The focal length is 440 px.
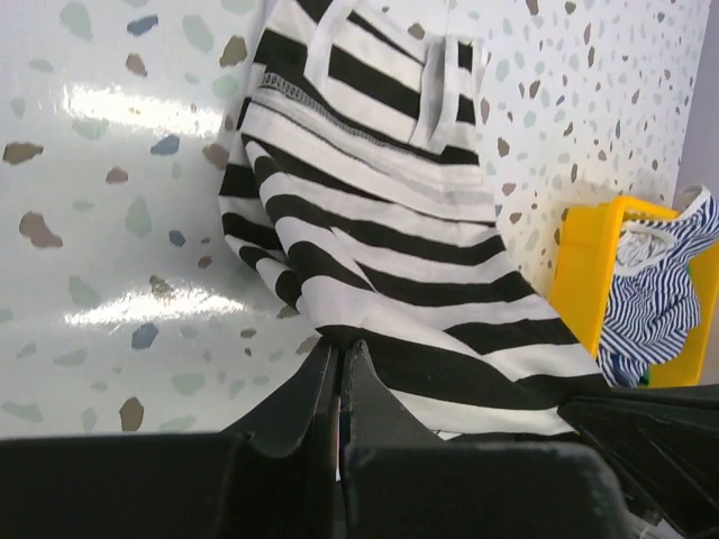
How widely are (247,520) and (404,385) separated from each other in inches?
5.05

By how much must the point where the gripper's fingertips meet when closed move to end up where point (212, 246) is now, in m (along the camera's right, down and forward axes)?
(-0.081, -0.040, 0.105)

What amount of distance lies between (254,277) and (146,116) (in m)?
0.106

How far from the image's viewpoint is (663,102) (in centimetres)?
57.1

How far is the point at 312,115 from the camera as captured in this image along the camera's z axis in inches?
10.25

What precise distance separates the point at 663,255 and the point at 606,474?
64.5cm

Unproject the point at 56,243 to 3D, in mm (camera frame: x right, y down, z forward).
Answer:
(-149, -14, 209)

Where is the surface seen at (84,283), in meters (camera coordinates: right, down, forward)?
(-0.142, 0.005, 0.218)

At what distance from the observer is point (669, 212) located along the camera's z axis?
48.8cm

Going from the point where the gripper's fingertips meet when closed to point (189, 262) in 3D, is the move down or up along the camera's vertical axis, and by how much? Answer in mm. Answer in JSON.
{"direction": "up", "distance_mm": 31}

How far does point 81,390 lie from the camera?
226mm

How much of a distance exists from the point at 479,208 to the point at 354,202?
10.4 centimetres

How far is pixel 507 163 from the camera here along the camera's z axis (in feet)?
1.316

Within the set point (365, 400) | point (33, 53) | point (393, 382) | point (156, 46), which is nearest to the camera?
point (365, 400)

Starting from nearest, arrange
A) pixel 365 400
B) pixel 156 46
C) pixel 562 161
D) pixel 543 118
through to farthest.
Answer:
1. pixel 365 400
2. pixel 156 46
3. pixel 543 118
4. pixel 562 161

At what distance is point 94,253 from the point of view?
219 mm

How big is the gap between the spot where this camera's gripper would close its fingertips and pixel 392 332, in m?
0.022

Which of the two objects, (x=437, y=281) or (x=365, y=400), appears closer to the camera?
(x=365, y=400)

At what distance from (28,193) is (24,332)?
66 millimetres

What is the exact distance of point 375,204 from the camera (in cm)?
28.7

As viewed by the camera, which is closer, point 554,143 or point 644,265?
point 554,143

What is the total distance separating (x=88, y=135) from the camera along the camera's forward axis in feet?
0.684

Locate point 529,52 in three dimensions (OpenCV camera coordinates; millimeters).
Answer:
(148, -200, 393)

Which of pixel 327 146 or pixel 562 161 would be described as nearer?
pixel 327 146

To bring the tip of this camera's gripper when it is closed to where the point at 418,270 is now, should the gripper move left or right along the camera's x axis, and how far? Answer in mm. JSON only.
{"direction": "right", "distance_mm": 42}

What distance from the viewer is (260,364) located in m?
0.285

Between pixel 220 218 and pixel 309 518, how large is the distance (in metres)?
0.218
